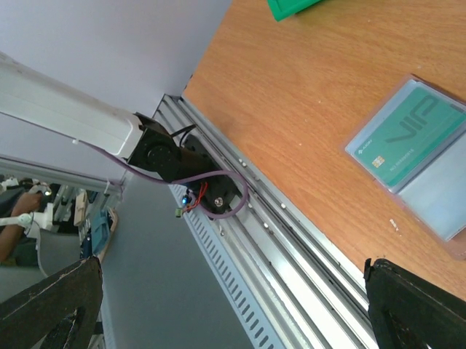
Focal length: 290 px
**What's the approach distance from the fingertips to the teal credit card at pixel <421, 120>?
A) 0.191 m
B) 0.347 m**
A

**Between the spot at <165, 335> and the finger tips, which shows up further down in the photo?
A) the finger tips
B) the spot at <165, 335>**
B

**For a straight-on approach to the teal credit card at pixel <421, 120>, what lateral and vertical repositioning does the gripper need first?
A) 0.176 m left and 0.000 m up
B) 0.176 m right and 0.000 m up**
B

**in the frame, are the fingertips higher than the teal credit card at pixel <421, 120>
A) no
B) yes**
A

